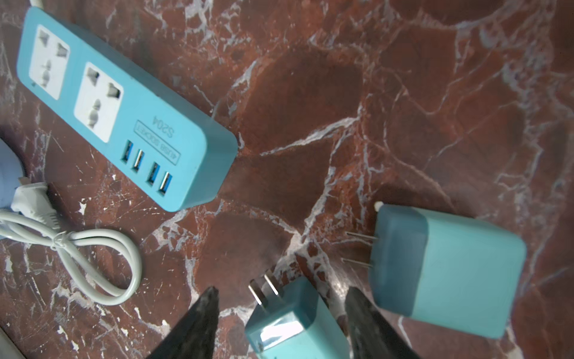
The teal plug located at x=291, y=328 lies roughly 0.6 in from the fingertips.
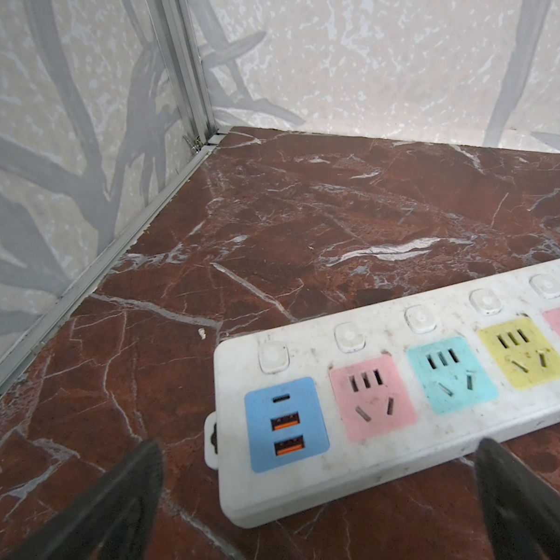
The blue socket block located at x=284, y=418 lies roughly 2.4 in from the fingertips.
